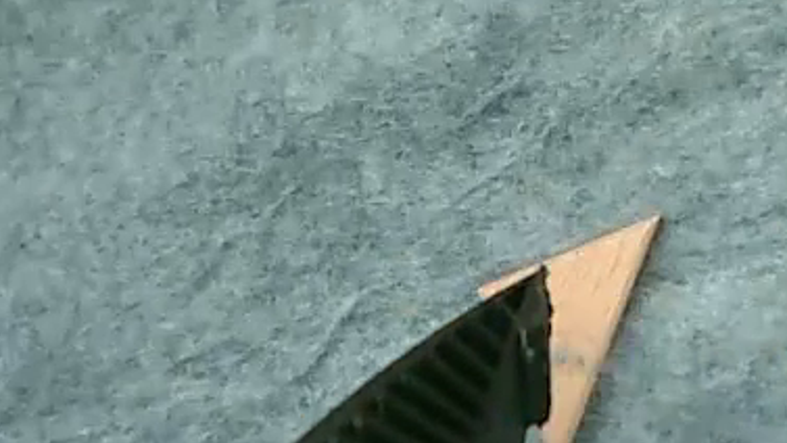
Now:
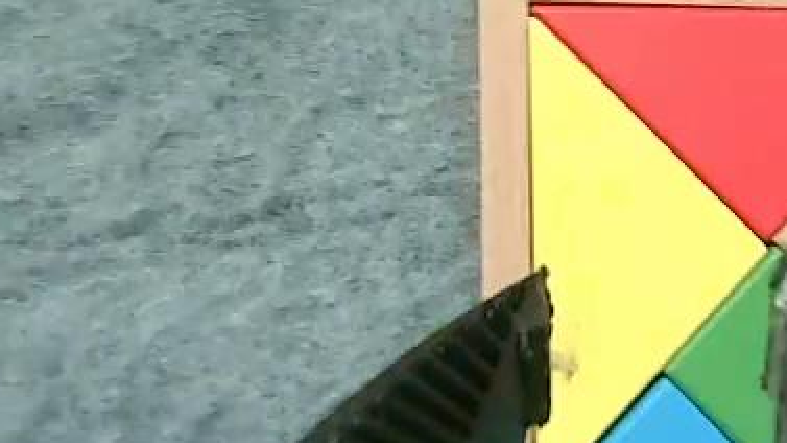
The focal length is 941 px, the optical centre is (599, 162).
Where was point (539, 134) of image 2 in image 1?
out of view
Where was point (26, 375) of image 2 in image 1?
[694, 366]
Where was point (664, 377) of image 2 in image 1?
out of view
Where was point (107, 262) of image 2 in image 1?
[775, 243]
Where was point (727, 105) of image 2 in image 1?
out of view
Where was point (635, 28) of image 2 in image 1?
out of view
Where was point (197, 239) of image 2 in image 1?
out of view
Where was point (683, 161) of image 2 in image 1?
out of view
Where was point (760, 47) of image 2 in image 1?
out of view
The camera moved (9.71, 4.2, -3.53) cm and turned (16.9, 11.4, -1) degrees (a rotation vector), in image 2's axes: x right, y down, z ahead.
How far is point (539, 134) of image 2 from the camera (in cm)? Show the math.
In image 1: out of view, so can't triangulate
Depth by eye: about 19.3 cm
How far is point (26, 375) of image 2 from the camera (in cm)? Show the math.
In image 1: (694, 366)
Lens distortion: small
Without the rotation = (694, 366) rotated by (-16.9, -11.4, 1) degrees = (498, 687)
Parallax in x = 498 - 26 = 472 px
Pixels from centre = 498 - 599 = -101 px
Depth = (focal length * move right - pixels from centre * move ahead) / parallax = (941 * 9.71 - (-101) * (-3.53)) / 472 = (9137.11 - 356.53) / 472 = 8780.58 / 472 = 18.6 cm
